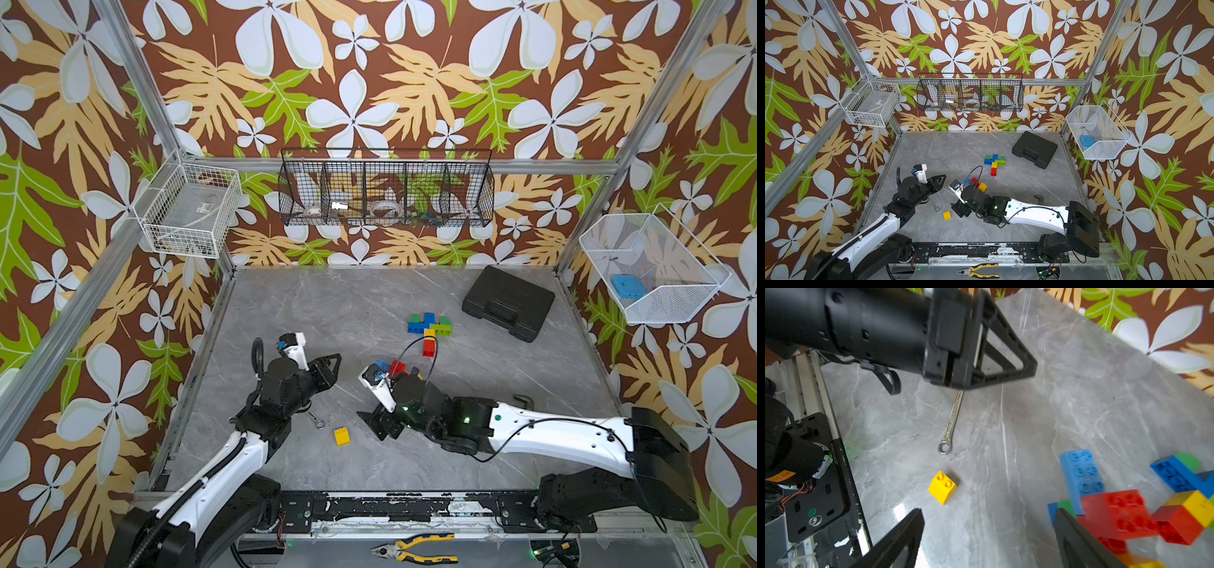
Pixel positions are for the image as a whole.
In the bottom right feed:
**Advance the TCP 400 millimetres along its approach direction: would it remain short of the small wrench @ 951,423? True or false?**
false

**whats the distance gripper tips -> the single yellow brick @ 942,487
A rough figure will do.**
approx. 6 inches

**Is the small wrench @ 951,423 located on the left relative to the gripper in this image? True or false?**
true

